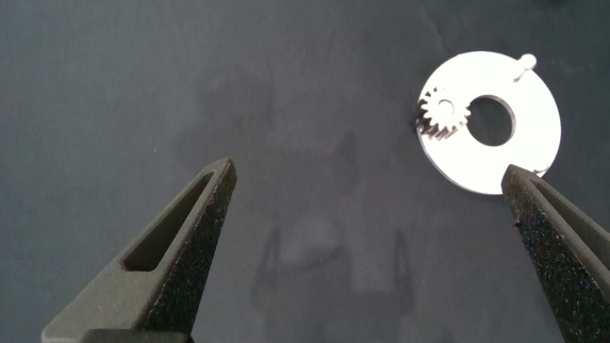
**What's the grasp width for the gear at <443, 113>?**
Around 4.0 cm.

**how far apart the gear at <443, 113> and the white disc at <481, 75>**
Around 7.9 cm.

